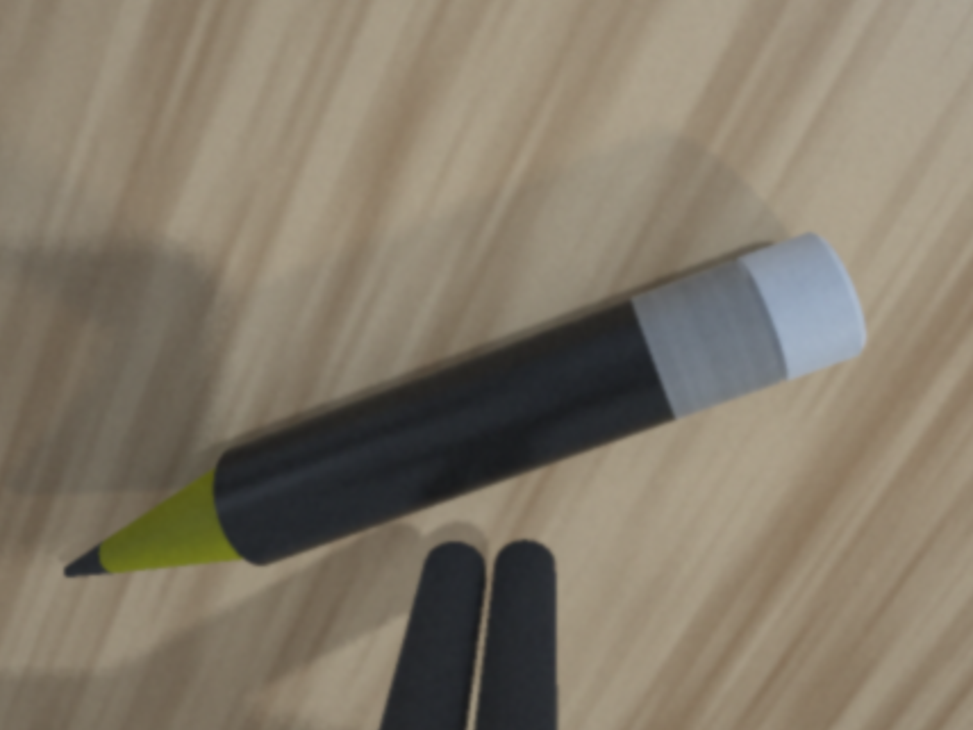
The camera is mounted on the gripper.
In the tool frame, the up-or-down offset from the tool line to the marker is 26 mm up.
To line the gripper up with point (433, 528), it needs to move 11 mm left.
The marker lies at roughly 98 mm from the camera.
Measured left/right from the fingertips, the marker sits 3 mm right.
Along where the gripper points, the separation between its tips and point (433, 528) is 14 mm.
